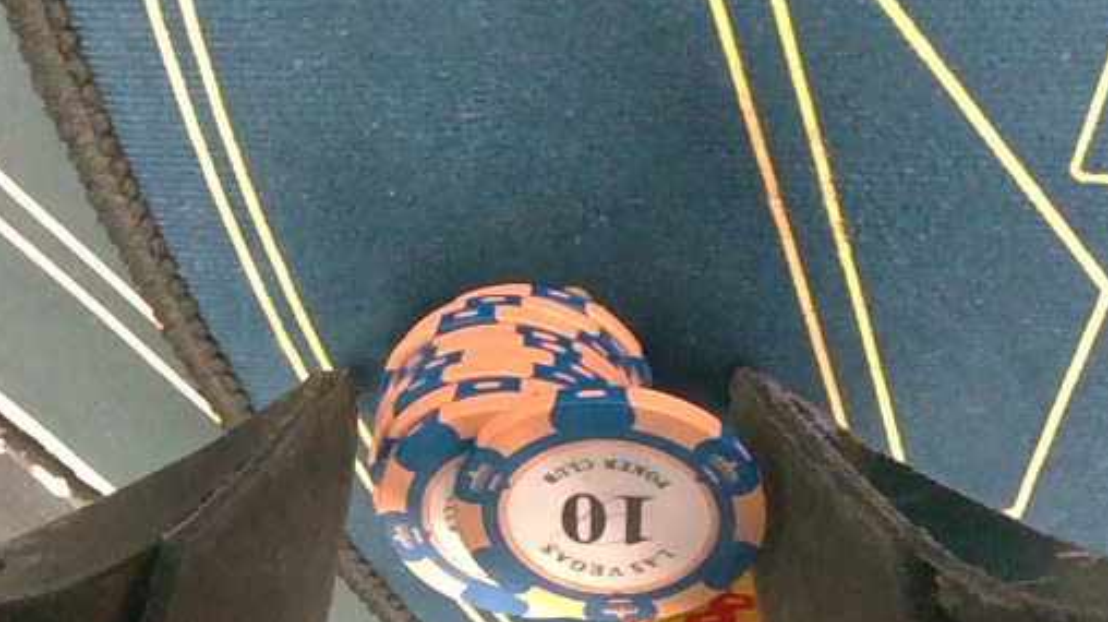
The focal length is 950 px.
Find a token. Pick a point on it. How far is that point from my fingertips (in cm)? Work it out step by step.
Where the fingertips would meet: pixel (535, 443), depth ≈ 14.8 cm
Token: pixel (609, 513), depth ≈ 12.0 cm
Ahead = object depth - fingertip depth = 12.0 - 14.8 = -2.8 cm
Right of the fingertips ≈ 1.0 cm
Down from the fingertips ≈ 0.4 cm
Distance = √(ahead² + right² + down²) = √((-2.8)² + 1.0² + 0.4²) = 3.0 cm
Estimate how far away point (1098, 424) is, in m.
0.147
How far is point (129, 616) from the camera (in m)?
0.075
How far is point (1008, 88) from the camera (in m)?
0.119
